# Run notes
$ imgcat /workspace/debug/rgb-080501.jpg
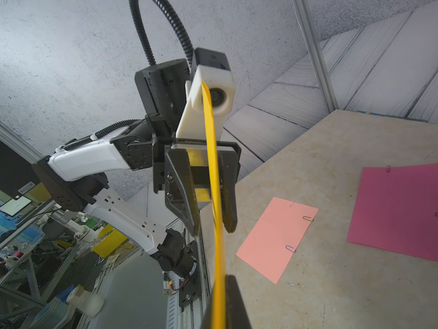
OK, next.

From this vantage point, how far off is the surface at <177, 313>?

18.4 inches.

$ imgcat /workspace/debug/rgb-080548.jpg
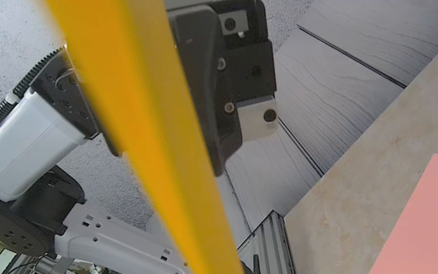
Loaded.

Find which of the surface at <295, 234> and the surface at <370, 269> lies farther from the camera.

The surface at <295, 234>.

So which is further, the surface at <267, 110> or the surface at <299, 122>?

The surface at <299, 122>.

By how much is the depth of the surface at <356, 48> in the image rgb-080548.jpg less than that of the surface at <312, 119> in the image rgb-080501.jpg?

3.9 inches.

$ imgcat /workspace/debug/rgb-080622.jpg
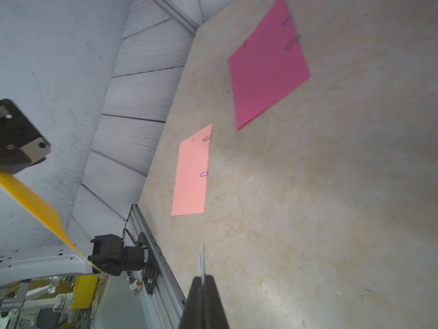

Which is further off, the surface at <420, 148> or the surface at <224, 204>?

The surface at <224, 204>.

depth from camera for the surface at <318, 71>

10.9 inches.

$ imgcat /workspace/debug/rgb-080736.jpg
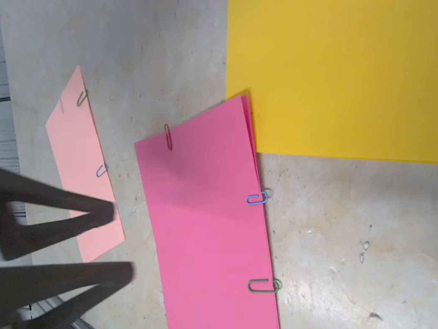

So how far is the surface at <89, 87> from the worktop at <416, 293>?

14.7 inches.

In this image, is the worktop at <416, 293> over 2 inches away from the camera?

Yep.

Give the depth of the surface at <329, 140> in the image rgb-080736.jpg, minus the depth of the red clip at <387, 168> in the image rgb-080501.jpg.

-10.5 inches.

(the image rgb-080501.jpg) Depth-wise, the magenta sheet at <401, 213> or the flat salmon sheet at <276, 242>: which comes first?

The magenta sheet.

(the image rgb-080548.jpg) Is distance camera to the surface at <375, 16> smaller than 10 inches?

Nope.

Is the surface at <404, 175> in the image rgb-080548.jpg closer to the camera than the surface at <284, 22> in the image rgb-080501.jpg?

Yep.

